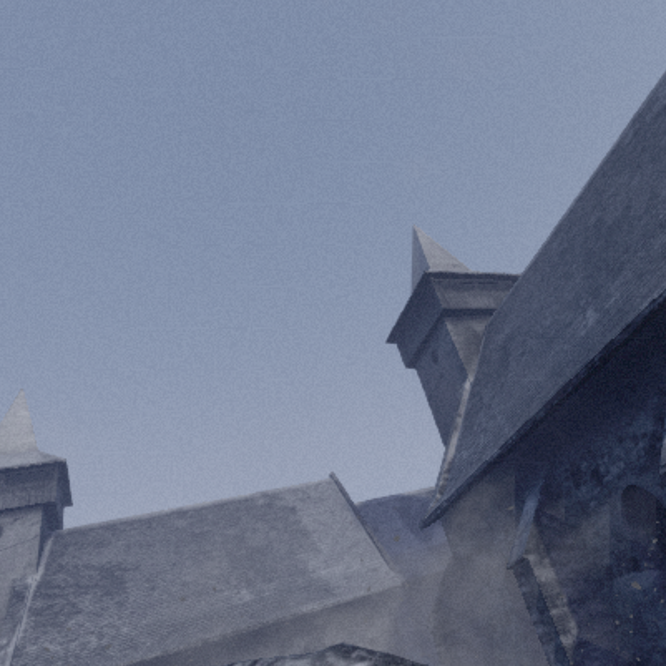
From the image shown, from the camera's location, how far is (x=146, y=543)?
23.9 metres

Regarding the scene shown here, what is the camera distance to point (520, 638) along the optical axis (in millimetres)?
12244

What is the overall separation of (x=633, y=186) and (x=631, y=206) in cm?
69

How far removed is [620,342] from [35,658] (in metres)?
19.9

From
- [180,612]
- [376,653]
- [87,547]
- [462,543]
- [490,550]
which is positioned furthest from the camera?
[87,547]

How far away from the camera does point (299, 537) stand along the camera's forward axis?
79.9 ft

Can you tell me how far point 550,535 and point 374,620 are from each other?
42.4ft

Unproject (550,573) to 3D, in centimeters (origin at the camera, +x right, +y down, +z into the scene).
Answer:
(408, 440, 995)

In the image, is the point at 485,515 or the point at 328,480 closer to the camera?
the point at 485,515

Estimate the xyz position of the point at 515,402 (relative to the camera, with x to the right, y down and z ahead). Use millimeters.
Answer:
(4451, 1633, 12613)

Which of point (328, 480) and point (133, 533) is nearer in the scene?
point (133, 533)

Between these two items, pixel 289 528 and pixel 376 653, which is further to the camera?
pixel 289 528

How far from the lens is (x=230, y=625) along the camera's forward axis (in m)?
19.9

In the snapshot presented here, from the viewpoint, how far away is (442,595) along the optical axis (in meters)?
14.2

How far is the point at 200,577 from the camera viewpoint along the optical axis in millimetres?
22142

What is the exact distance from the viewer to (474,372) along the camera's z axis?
711 inches

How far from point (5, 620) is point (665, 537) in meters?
20.6

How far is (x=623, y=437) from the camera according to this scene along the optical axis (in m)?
9.10

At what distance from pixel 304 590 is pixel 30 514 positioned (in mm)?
11227

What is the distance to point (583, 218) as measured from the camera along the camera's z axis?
43.9 feet

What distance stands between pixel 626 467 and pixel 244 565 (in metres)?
17.5

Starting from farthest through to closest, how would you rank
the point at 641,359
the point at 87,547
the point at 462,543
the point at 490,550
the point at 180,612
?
1. the point at 87,547
2. the point at 180,612
3. the point at 462,543
4. the point at 490,550
5. the point at 641,359

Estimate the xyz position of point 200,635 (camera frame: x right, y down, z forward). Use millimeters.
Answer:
(-4243, 9915, 19429)
